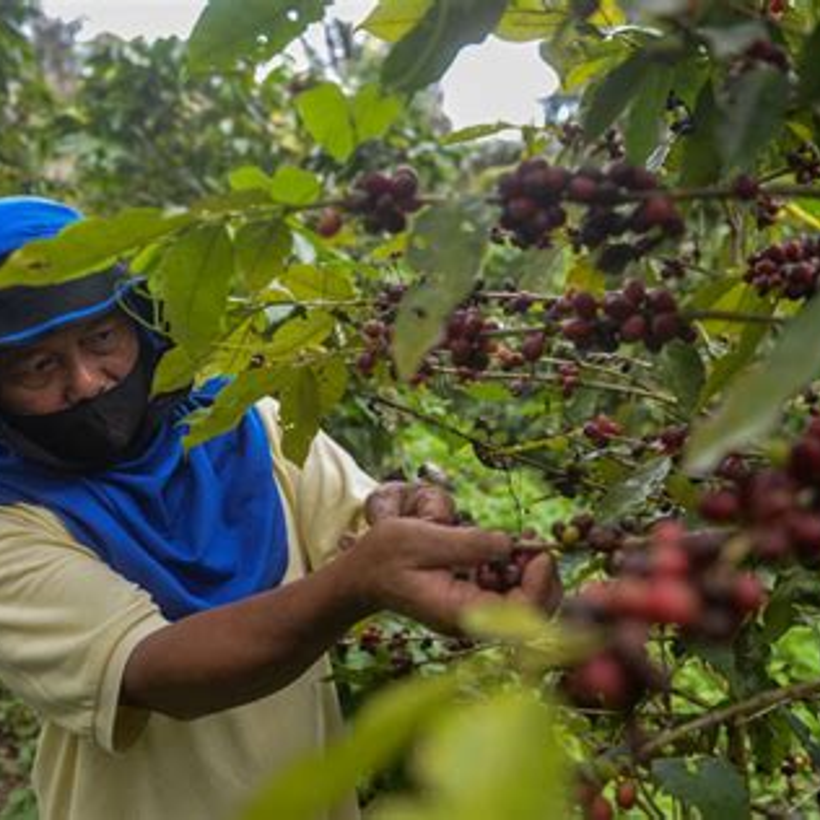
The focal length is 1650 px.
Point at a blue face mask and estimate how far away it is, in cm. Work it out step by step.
Pixel: (89, 426)
Endpoints: (16, 450), (149, 406)
Size in the image = √((149 - 16)² + (450 - 406)²) = 140 px
Actual size ≈ 13.7 cm
Distance from the camera = focal length · actual size / size in the image = 1650 · 13.7 / 140 = 161.5 cm
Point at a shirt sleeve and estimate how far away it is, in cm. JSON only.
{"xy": [45, 613], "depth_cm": 147.6}
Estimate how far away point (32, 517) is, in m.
1.576
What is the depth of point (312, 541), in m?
1.793
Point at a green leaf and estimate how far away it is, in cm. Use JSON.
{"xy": [803, 349], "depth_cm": 86.9}
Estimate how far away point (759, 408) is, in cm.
86.5
